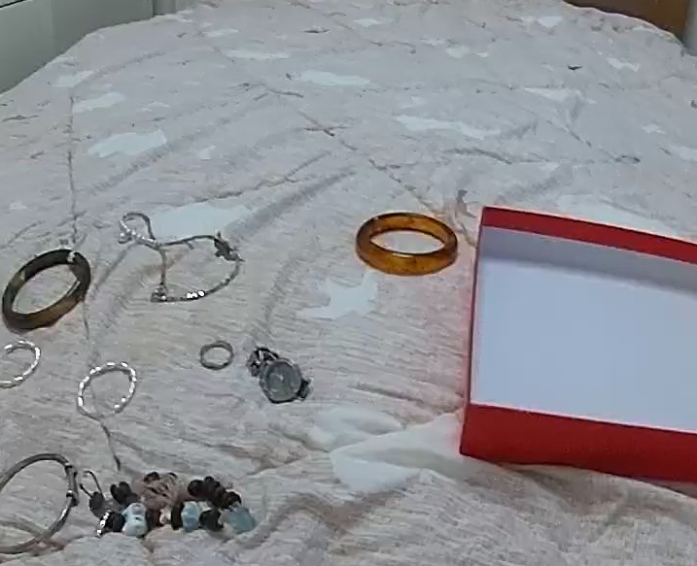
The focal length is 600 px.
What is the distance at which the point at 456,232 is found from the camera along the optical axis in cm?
46.2

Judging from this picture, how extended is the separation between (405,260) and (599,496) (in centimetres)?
21.5

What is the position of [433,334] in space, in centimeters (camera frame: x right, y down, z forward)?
(5.1, 3.1, 35.7)

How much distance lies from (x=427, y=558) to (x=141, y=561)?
127mm

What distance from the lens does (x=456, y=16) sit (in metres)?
1.31

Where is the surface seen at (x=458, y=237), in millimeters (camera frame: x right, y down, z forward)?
(83, -36, 455)

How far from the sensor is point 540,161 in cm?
61.9

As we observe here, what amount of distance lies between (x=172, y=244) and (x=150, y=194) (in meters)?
0.11

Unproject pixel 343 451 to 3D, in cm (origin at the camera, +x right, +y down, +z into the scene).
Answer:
(-0.3, 8.2, 28.2)

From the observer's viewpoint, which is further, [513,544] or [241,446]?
[241,446]

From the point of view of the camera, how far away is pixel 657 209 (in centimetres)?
52.1

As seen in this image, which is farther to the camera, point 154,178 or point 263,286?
point 154,178

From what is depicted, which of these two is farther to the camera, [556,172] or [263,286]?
[556,172]

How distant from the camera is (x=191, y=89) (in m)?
0.86

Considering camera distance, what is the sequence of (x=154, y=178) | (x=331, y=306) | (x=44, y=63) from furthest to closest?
(x=44, y=63) → (x=154, y=178) → (x=331, y=306)

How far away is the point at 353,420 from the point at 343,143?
40.3 cm

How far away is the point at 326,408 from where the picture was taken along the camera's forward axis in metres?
0.31

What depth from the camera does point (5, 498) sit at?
0.27 metres

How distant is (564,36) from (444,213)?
0.97m

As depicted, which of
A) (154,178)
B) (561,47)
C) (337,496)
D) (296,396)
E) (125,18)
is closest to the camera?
(337,496)

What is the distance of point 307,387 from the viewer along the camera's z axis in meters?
0.32

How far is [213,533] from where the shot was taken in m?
0.24

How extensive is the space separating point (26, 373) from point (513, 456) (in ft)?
1.00
